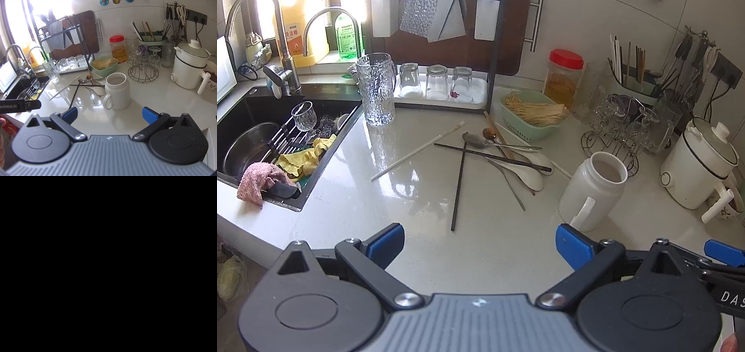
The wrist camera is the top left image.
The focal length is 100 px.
* **the white mug at (118,90) vs the counter at (156,97) nearer:** the white mug
* **the white mug at (118,90)_width:** 9.0 cm
* **distance between the counter at (156,97) and the white mug at (118,90):** 19.4 cm
